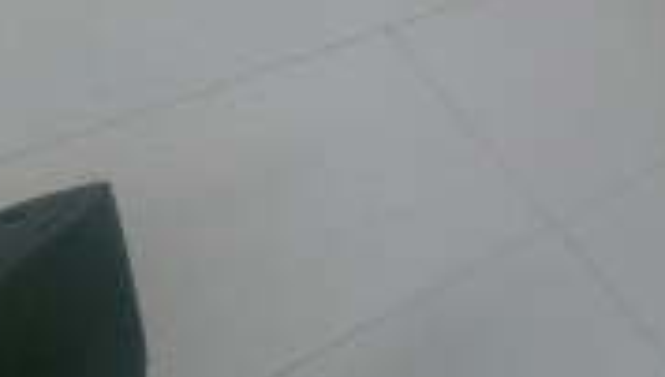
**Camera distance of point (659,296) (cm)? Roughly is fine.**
It's 23 centimetres away.

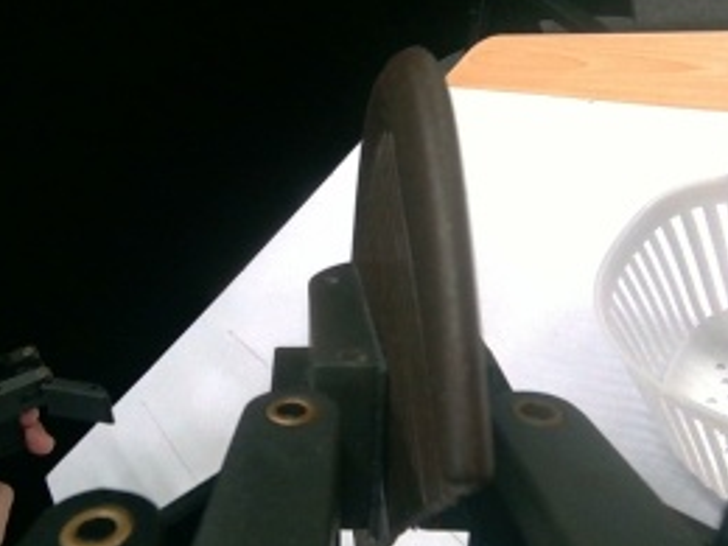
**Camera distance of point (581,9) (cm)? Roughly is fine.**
It's 137 centimetres away.

